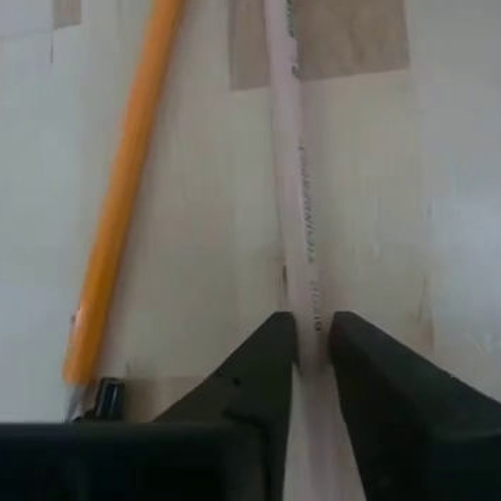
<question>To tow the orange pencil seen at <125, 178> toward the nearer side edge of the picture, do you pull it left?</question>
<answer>Yes</answer>
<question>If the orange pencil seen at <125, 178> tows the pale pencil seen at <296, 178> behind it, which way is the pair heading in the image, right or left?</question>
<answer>Left</answer>
